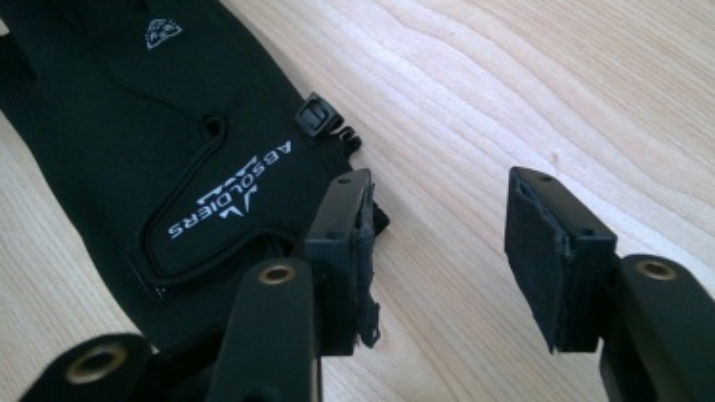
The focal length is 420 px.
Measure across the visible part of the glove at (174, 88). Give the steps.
Actual size ≈ 10.2 cm
Edge pixels: (61, 206), (237, 23)
Size in pixels = √((237 − 61)² + (206 − 23)²) = 254 px
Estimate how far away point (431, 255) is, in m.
0.166
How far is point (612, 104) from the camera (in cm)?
18.4
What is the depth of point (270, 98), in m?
0.162
